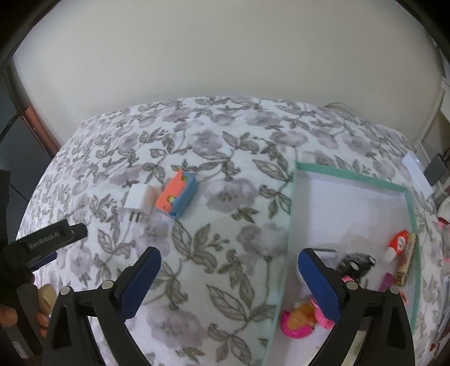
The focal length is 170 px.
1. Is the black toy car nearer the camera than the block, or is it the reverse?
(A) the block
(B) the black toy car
B
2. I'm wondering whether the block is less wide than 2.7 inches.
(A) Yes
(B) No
A
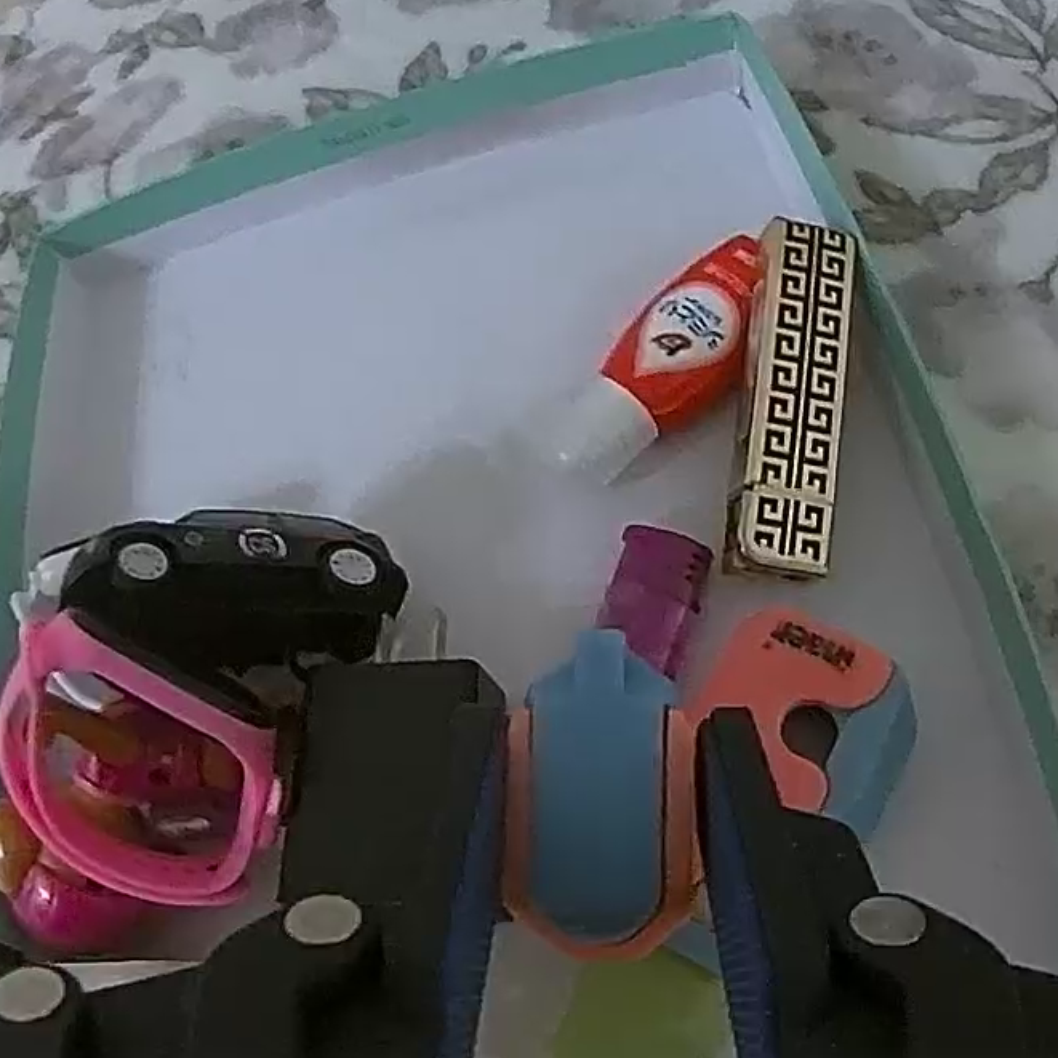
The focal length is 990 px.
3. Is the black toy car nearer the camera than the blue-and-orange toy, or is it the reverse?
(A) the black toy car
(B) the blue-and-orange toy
B
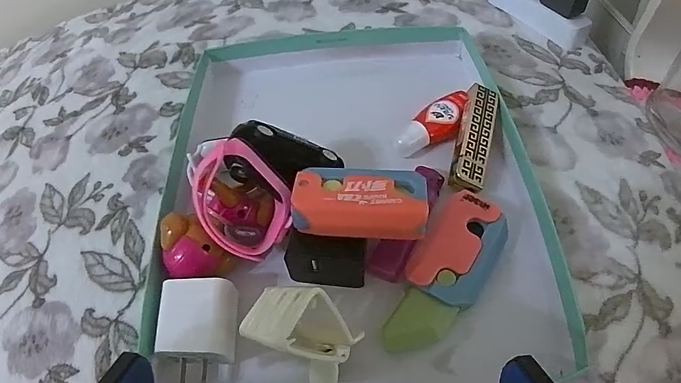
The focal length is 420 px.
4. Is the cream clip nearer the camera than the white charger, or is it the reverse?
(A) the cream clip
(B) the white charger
A
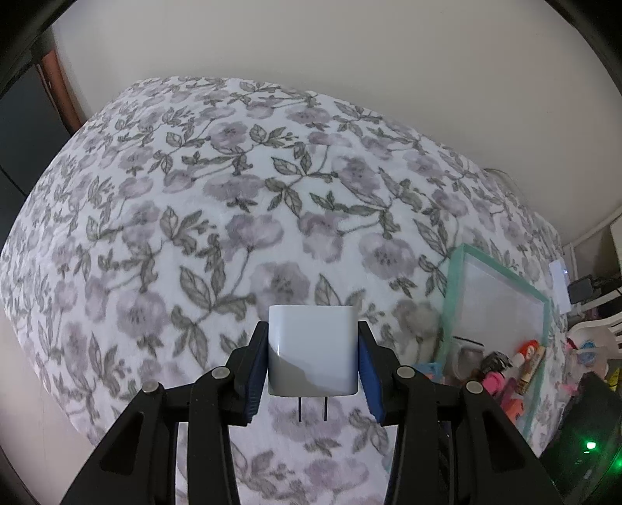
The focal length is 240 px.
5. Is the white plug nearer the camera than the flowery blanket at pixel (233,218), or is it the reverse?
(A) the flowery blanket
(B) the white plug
B
